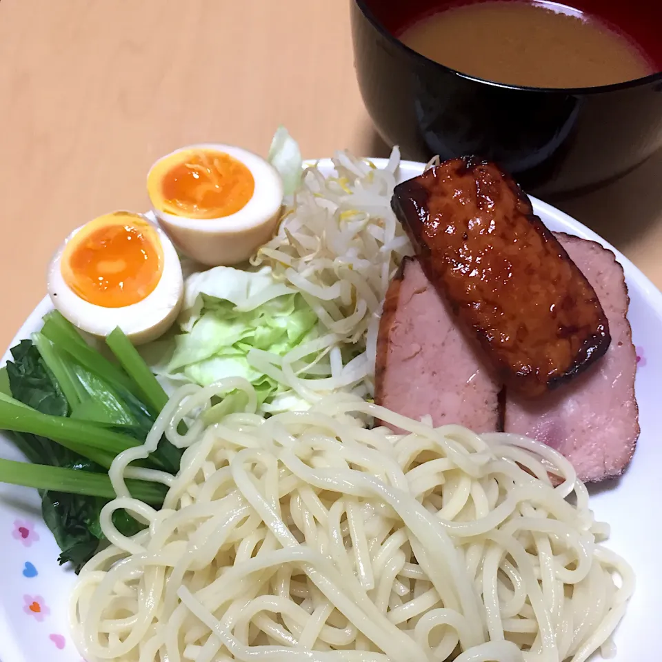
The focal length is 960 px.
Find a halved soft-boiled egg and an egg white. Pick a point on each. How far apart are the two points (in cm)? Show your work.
Halved soft-boiled egg: at (117, 278), depth ≈ 32.9 cm
Egg white: at (127, 316), depth ≈ 32.4 cm
Offset across the image ≈ 1.4 cm
Depth offset = 32.9 - 32.4 = 0.5 cm
Total distance = √(offset across the image² + depth offset²) = √(1.4² + 0.5²) = 1.5 cm
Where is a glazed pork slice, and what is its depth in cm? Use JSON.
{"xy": [596, 391], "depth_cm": 32.5}
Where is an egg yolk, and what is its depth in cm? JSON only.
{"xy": [113, 261], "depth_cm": 33.2}
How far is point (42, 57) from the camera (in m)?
0.461
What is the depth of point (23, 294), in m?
0.377
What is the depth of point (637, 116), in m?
0.317
